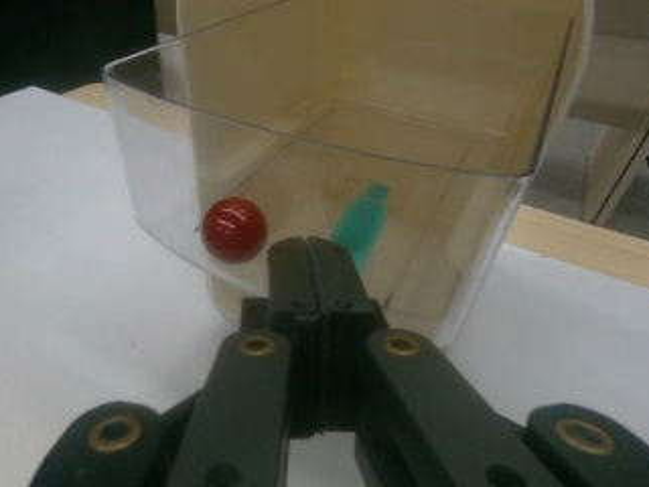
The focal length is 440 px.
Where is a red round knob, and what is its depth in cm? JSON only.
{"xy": [234, 228], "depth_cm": 9.0}
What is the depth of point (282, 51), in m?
0.223
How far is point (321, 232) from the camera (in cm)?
9.4
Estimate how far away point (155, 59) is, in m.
0.152
